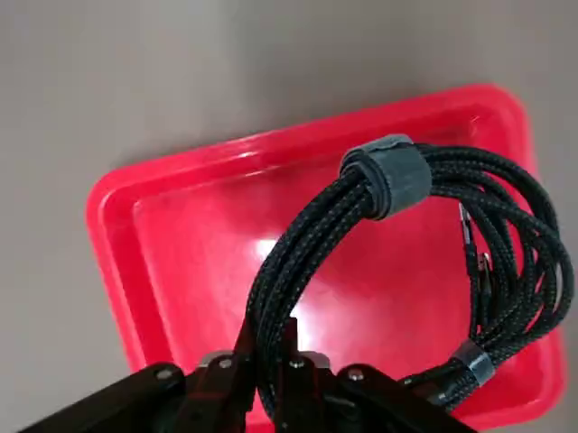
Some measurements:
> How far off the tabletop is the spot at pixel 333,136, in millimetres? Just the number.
35
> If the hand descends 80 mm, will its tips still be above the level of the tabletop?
Yes.
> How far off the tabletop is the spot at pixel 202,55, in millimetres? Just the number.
0
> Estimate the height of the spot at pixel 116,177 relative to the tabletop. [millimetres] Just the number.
28
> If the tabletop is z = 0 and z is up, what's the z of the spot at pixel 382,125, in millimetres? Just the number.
31
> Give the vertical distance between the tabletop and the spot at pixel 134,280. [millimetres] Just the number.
15
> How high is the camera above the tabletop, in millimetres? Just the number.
271
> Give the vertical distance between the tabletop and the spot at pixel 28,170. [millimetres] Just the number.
0
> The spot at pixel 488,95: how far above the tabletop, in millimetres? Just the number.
26
